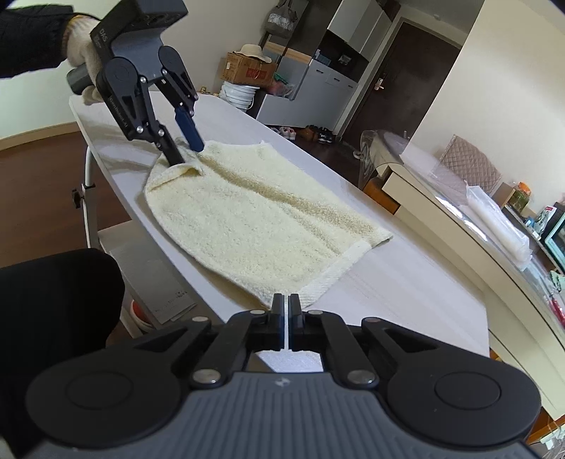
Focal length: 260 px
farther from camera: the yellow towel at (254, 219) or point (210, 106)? Point (210, 106).
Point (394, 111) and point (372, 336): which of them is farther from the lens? Point (394, 111).
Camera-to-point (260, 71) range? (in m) 1.894 m.
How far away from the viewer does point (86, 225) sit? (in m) 0.442 m.
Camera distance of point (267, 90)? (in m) 2.118 m.
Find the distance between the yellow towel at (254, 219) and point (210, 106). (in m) 0.396 m.
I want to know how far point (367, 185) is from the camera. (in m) 0.499 m.
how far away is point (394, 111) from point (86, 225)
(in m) 3.563 m.
